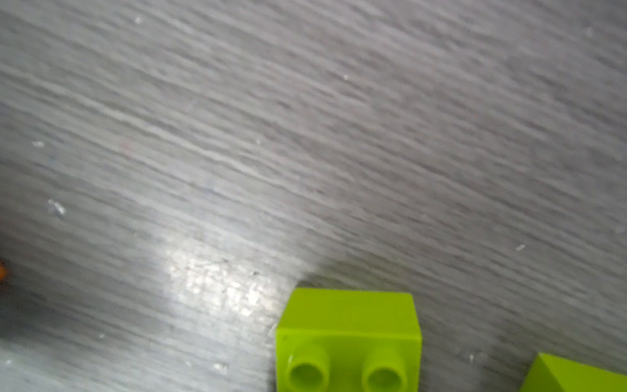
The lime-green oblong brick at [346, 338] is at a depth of 0.067 metres.
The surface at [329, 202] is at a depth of 0.081 metres.
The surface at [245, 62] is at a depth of 0.079 metres.
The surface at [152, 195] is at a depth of 0.090 metres.
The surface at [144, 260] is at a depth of 0.094 metres.
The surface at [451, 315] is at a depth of 0.081 metres.
